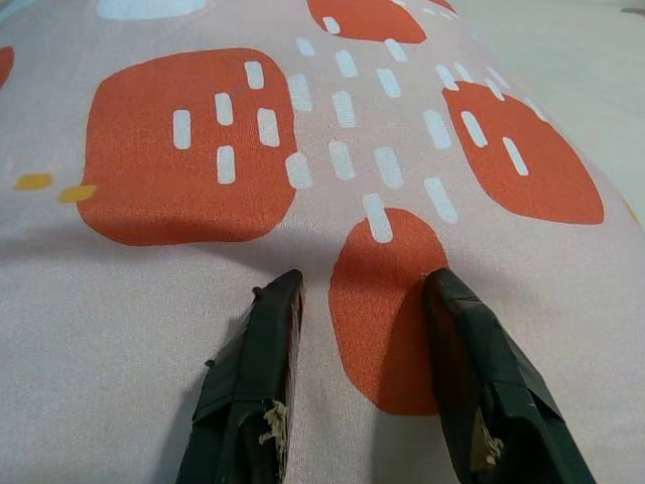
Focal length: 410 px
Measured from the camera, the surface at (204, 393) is 71mm away.
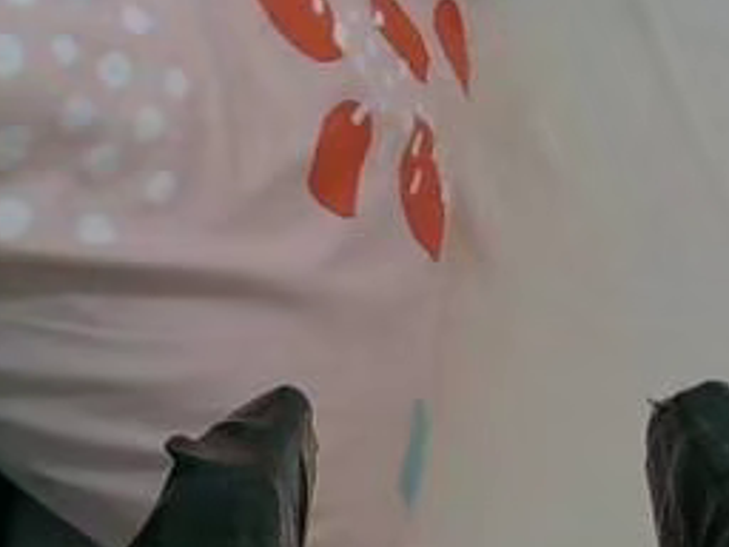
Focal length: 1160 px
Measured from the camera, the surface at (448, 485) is 540mm away.
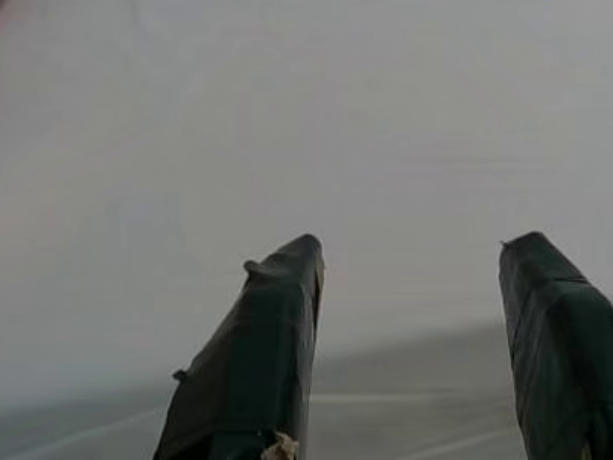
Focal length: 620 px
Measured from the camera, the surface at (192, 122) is 279mm away.
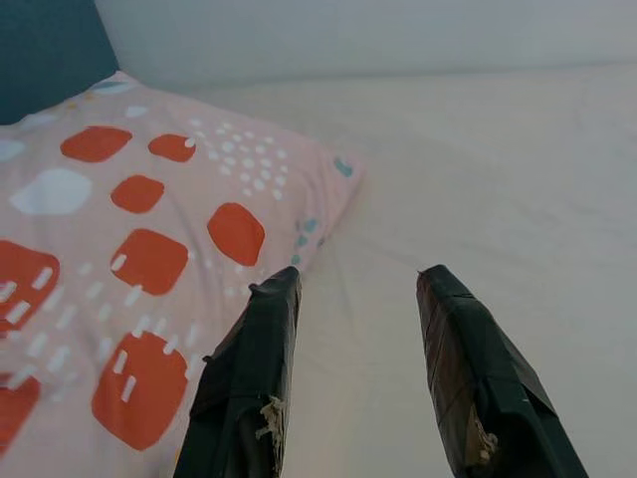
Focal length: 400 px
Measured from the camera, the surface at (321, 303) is 447mm away.
